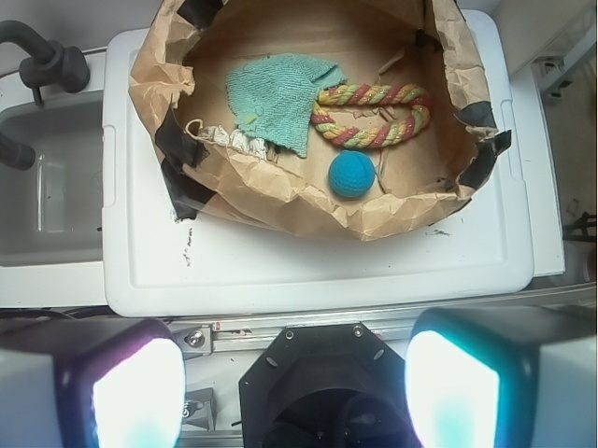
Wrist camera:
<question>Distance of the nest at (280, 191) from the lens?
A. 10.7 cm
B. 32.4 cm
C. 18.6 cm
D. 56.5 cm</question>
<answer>C. 18.6 cm</answer>
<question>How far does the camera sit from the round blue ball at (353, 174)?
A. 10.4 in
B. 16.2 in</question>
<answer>A. 10.4 in</answer>
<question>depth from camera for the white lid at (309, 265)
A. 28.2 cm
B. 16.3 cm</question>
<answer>A. 28.2 cm</answer>
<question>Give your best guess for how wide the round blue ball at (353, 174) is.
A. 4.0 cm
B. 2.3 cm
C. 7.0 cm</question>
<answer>A. 4.0 cm</answer>
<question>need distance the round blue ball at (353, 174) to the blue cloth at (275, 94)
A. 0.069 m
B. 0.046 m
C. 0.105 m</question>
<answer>C. 0.105 m</answer>
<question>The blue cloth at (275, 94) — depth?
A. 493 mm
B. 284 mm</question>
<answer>B. 284 mm</answer>
